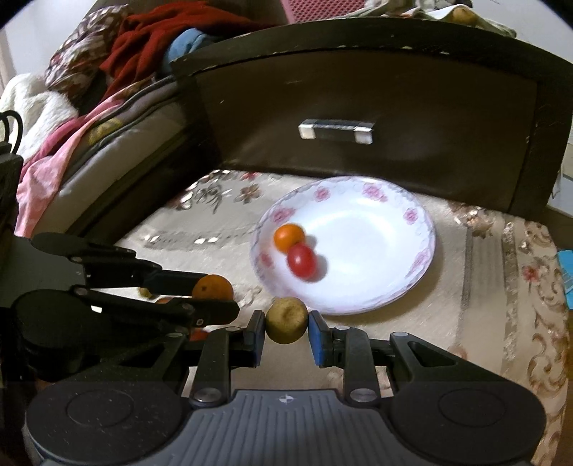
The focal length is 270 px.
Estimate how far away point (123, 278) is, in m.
0.16
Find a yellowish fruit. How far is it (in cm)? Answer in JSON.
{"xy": [285, 320], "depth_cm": 13.6}
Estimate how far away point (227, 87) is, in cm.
31.8
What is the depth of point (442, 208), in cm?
27.2
